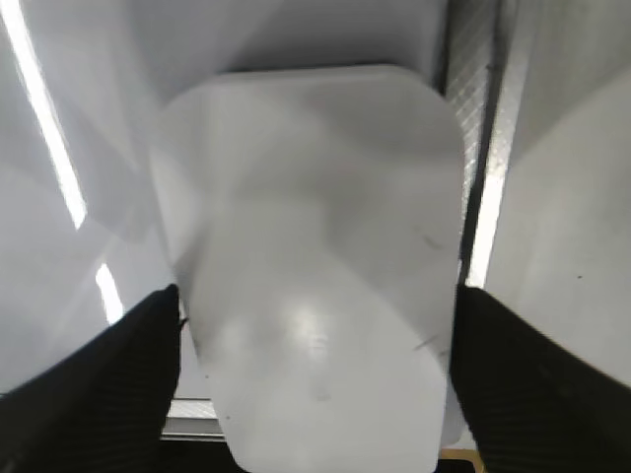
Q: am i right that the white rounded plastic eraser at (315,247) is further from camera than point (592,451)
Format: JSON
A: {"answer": true}
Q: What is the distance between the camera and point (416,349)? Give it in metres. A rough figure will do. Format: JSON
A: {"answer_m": 0.12}
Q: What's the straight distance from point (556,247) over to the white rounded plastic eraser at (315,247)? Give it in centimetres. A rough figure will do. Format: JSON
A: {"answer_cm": 8}
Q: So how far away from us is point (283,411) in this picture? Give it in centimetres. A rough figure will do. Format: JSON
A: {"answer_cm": 14}
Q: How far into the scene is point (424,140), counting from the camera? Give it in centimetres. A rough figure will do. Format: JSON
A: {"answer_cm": 10}
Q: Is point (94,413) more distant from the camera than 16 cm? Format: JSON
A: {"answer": false}
